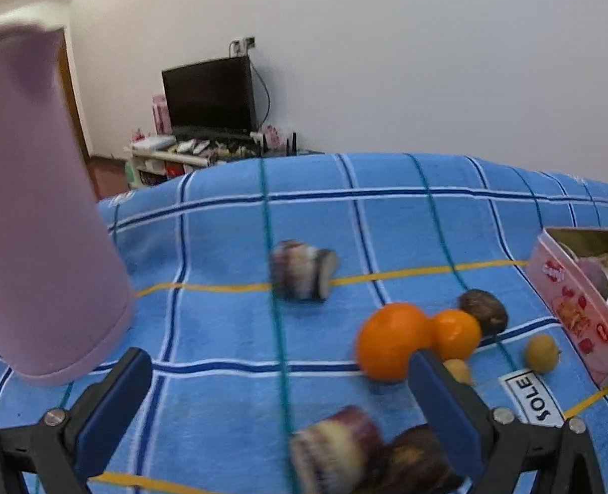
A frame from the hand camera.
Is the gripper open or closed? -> It is open.
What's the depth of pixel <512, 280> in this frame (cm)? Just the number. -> 23.6
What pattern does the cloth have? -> It has a pattern of crossing lines in white, dark blue, green and yellow on blue.
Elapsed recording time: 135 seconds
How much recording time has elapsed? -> 135 seconds
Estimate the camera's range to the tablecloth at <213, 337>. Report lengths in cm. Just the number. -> 18.9
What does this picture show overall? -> A gripper reaches over a blue cloth-covered surface holding orange fruits, other small round or chunky items, a pink container and a pink box, with a dark screen against a pale wall behind.
